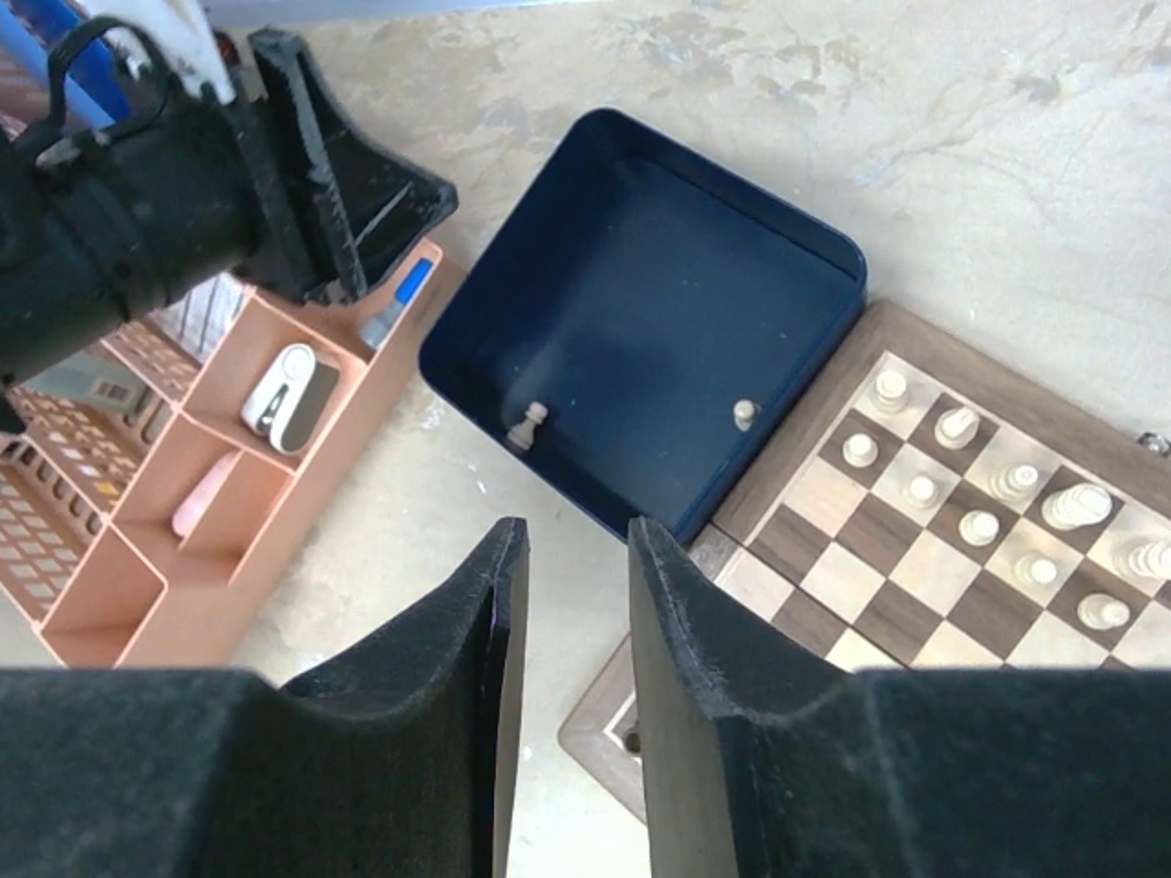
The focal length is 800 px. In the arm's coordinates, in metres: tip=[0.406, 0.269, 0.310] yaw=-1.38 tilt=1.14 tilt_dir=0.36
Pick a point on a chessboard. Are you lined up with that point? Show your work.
Chessboard: pixel (956, 529)
Where the gripper would land if lowered vertically: (776, 589)
Error right in the image ~ 0.087 m
Error up in the image ~ 0.025 m
Image right, in the arm's axes = (cos(yaw), sin(yaw)) = (cos(-1.38), sin(-1.38)) = (0.190, -0.982)
Image up, in the arm's axes = (-sin(yaw), cos(yaw)) = (0.982, 0.190)
Move = error right * image right + error up * image up = 0.087 * (0.190, -0.982) + 0.025 * (0.982, 0.190) = (0.041, -0.081) m
Goal = tip + move = (0.406, 0.269) + (0.041, -0.081) = (0.447, 0.188) m
Length of the move = sqrt(0.041**2 + (-0.081)**2) = 0.091 m
Lined up (within 0.02 m)? 0.091 >= 0.02, so no
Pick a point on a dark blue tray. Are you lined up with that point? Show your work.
Dark blue tray: pixel (659, 300)
Where the gripper would land if lowered vertically: (776, 589)
Error right in the image ~ -0.057 m
Error up in the image ~ 0.167 m
Image right, in the arm's axes = (cos(yaw), sin(yaw)) = (cos(-1.38), sin(-1.38)) = (0.190, -0.982)
Image up, in the arm's axes = (-sin(yaw), cos(yaw)) = (0.982, 0.190)
Move = error right * image right + error up * image up = -0.057 * (0.190, -0.982) + 0.167 * (0.982, 0.190) = (0.153, 0.088) m
Goal = tip + move = (0.406, 0.269) + (0.153, 0.088) = (0.559, 0.357) m
Length of the move = sqrt(0.153**2 + 0.088**2) = 0.177 m
Lined up (within 0.02 m)? 0.177 >= 0.02, so no
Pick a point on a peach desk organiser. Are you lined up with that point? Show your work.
Peach desk organiser: pixel (174, 611)
Where the gripper would land if lowered vertically: (776, 589)
Error right in the image ~ -0.334 m
Error up in the image ~ -0.011 m
Image right, in the arm's axes = (cos(yaw), sin(yaw)) = (cos(-1.38), sin(-1.38)) = (0.190, -0.982)
Image up, in the arm's axes = (-sin(yaw), cos(yaw)) = (0.982, 0.190)
Move = error right * image right + error up * image up = -0.334 * (0.190, -0.982) + (-0.011) * (0.982, 0.190) = (-0.074, 0.326) m
Goal = tip + move = (0.406, 0.269) + (-0.074, 0.326) = (0.332, 0.595) m
Length of the move = sqrt((-0.074)**2 + 0.326**2) = 0.334 m
Lined up (within 0.02 m)? 0.334 >= 0.02, so no
